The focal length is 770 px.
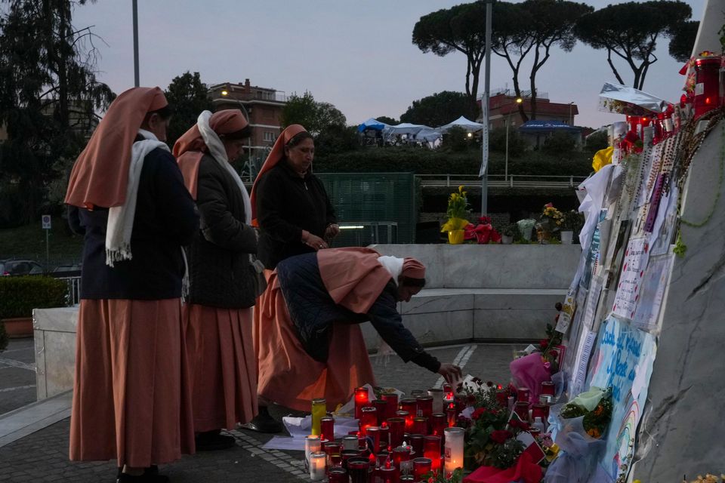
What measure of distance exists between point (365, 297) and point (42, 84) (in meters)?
37.0

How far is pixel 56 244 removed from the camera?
38.7 m

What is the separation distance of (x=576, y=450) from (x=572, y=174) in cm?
3996

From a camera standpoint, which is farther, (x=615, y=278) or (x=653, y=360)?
(x=615, y=278)

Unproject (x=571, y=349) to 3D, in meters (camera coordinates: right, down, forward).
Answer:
(1.39, 0.72, 5.12)

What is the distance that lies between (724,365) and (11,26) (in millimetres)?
39504

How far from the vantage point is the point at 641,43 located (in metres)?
57.2

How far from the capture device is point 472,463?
12.6ft

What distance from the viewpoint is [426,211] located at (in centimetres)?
3856

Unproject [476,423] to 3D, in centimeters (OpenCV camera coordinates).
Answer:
(59, 94, 395)

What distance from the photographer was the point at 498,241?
1068cm

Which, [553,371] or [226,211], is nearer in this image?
[226,211]

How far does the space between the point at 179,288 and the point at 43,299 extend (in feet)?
41.1

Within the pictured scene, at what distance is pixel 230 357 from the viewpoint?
444 cm

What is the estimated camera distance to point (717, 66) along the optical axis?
3135 millimetres

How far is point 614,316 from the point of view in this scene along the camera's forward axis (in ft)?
12.3

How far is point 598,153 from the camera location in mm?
5602

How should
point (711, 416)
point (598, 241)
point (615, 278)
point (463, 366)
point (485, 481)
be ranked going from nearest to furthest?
point (711, 416)
point (485, 481)
point (615, 278)
point (598, 241)
point (463, 366)

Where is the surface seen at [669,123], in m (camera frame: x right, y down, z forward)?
(1.45, -0.56, 3.64)

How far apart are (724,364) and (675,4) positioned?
6003cm

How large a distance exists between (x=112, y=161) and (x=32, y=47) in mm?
36739

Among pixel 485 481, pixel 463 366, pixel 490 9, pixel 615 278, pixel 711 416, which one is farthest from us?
pixel 490 9

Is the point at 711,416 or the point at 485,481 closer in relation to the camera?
the point at 711,416
